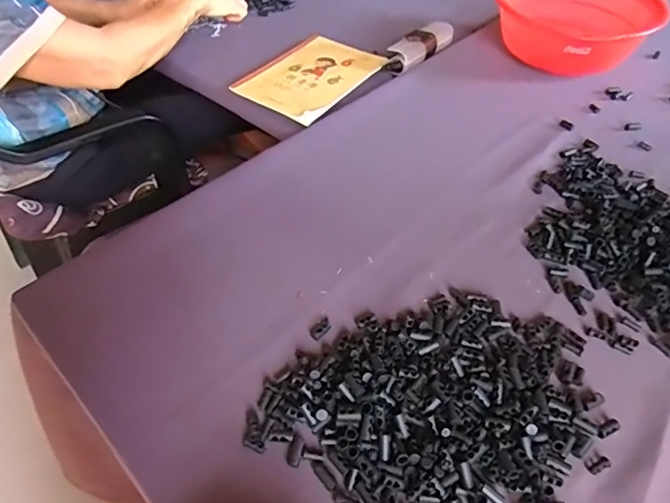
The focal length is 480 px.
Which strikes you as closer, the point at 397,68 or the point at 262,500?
the point at 262,500

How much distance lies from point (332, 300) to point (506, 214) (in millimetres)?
228

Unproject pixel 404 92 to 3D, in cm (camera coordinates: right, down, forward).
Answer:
(10.2, -23.2, 70.1)

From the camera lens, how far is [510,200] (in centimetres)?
55.2

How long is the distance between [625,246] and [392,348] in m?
0.272

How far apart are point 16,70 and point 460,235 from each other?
0.556 metres

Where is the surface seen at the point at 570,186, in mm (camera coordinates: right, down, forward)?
(273, -76, 555)

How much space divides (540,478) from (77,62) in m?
0.679

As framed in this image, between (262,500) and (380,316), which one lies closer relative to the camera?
(262,500)

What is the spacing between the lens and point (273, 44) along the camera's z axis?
2.919 ft

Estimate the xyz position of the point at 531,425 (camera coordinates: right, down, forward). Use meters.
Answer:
(0.150, 0.134, 0.368)

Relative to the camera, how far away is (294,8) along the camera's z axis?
0.943 meters

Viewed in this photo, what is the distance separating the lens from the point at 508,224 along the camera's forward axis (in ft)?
1.727

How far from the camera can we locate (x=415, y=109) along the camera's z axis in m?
0.670

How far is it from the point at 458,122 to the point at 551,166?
0.448 ft

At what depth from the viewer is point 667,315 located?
17.61 inches

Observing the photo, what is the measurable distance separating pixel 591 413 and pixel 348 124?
438 mm

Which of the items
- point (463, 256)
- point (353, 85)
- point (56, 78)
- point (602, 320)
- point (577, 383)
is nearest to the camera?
point (577, 383)

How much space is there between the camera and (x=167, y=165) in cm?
85.6

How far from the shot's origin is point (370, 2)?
0.985 meters

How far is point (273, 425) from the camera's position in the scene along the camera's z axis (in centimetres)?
37.0

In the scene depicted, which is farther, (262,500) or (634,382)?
(634,382)

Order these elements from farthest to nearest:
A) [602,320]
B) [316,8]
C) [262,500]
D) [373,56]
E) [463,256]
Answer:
[316,8] > [373,56] > [463,256] > [602,320] > [262,500]
